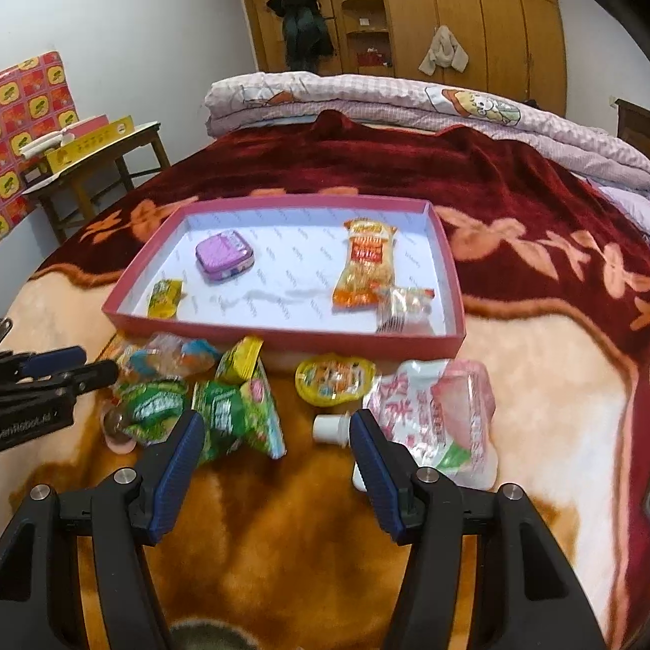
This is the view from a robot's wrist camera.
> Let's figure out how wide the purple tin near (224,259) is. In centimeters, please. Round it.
5 cm
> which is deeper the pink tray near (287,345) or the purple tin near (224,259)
the purple tin
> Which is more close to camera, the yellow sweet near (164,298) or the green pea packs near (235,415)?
the green pea packs
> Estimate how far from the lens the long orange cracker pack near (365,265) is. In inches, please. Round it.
9 in
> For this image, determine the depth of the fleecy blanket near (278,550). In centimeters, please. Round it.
14 cm
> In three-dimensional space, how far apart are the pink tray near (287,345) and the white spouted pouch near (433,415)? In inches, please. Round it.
4 in
